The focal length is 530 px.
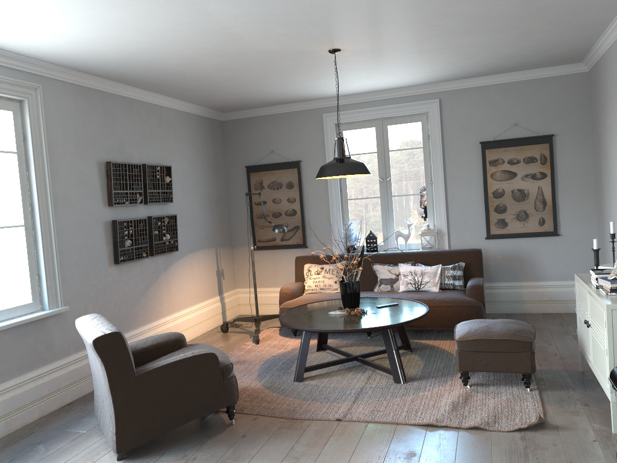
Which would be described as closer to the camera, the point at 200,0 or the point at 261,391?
the point at 200,0

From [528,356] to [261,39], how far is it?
3040mm

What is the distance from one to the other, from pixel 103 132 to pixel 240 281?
119 inches

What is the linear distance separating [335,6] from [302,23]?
13.8 inches

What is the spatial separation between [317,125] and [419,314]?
3288 mm

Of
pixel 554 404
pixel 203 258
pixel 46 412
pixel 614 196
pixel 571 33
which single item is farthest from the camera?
pixel 203 258

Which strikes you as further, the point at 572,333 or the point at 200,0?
the point at 572,333

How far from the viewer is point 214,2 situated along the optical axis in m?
3.28

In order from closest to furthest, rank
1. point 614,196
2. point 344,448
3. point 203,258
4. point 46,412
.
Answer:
point 344,448
point 46,412
point 614,196
point 203,258

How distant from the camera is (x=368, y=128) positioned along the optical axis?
666cm

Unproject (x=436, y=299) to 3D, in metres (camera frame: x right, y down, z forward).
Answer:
(1.26, 0.71, 5.25)

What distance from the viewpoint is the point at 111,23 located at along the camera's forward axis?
3.52 meters

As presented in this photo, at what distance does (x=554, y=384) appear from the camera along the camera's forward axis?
3.92 meters

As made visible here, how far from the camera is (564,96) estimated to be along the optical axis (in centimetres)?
591

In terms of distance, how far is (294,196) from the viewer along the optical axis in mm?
6951

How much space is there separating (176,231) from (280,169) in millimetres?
1723

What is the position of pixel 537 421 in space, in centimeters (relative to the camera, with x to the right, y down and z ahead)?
(137, 115, 320)

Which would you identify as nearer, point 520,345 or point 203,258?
point 520,345

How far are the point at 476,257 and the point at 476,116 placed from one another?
169 centimetres

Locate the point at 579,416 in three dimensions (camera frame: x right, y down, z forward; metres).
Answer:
(1.70, 1.18, 3.36)

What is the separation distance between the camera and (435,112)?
6337mm

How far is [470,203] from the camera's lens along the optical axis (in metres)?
6.30

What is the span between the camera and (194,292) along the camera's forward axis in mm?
6330
